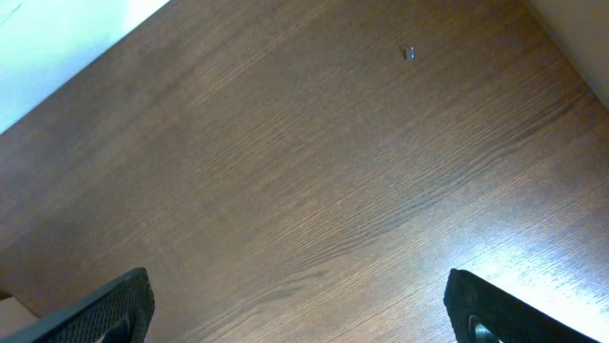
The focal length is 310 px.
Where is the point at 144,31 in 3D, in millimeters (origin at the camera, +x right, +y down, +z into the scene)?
(-220, -193, 428)

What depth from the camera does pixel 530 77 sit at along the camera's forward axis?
14.00 inches

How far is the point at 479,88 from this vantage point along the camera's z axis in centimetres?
36.4

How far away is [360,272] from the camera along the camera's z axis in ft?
1.238

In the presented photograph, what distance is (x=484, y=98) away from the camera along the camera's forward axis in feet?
1.189

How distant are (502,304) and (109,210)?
0.477 m

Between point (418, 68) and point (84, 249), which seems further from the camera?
point (84, 249)

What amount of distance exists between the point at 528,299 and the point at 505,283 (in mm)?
30

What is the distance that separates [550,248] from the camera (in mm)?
348

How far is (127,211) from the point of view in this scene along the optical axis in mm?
424

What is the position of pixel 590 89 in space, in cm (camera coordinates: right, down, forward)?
(32.7, -9.2, 34.7)

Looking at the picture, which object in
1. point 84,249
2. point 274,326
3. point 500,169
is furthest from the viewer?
point 84,249

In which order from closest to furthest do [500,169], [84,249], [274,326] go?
[500,169] < [274,326] < [84,249]

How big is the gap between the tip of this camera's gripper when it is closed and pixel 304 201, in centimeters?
29.5

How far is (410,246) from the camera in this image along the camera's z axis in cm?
37.0

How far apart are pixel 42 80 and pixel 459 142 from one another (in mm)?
554

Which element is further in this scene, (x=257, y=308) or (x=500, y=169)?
(x=257, y=308)

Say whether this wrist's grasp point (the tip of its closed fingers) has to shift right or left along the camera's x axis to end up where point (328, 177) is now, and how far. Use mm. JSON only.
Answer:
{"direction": "right", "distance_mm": 34}

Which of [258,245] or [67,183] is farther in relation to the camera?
[67,183]

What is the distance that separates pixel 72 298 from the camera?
1.419ft

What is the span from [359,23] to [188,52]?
0.229 meters

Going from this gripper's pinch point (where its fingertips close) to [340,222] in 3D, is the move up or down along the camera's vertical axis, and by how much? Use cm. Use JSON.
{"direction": "down", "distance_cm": 3.0}

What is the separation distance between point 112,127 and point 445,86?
0.445 meters

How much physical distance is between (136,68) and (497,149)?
479 mm

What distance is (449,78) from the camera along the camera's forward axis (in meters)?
0.369

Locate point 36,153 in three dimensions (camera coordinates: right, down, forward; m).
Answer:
(-0.388, -0.024, 0.447)

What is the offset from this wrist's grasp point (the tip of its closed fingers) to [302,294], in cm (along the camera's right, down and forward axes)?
(0.1, 12.1, 29.2)
